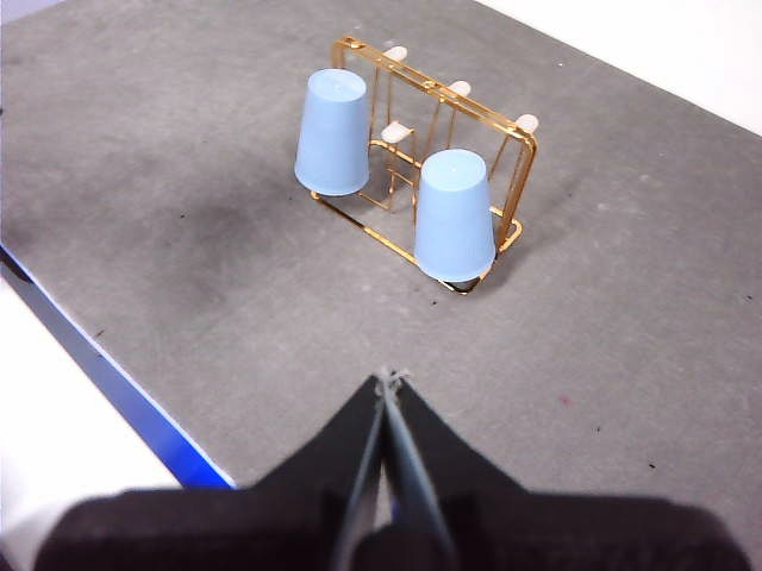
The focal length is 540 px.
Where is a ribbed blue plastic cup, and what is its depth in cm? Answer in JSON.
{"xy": [331, 151], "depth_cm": 52.0}
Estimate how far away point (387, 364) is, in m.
0.516
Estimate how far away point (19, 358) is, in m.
0.499
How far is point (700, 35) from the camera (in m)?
0.704
